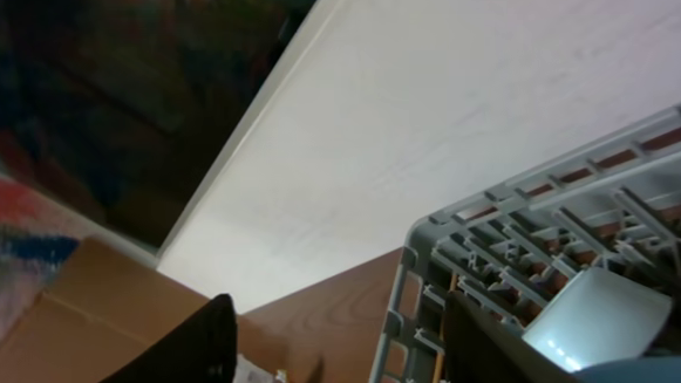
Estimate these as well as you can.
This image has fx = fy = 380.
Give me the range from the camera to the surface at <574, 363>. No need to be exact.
25 cm
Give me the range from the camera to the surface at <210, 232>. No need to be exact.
97 cm
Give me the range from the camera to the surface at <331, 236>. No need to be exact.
79 cm
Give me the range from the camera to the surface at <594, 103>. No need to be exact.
41 cm
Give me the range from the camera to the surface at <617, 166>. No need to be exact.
36 cm
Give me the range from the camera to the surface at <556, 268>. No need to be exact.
41 cm
